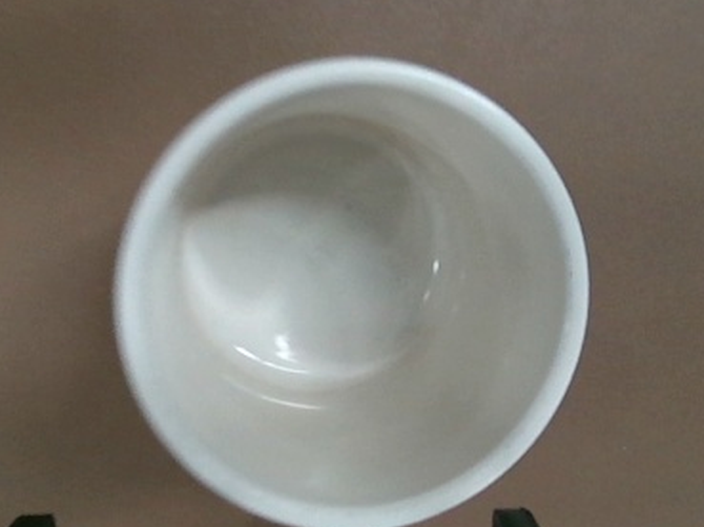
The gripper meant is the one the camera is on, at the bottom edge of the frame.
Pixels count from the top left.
[INFO] alignment offset from the gripper's centerline to the cup: 19 mm right, then 44 mm up
